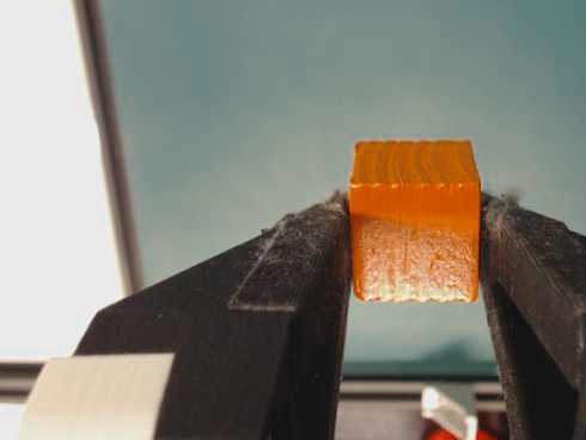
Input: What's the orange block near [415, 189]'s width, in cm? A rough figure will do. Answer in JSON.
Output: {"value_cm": 2}
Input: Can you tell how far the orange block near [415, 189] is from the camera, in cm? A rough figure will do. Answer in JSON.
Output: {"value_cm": 13}
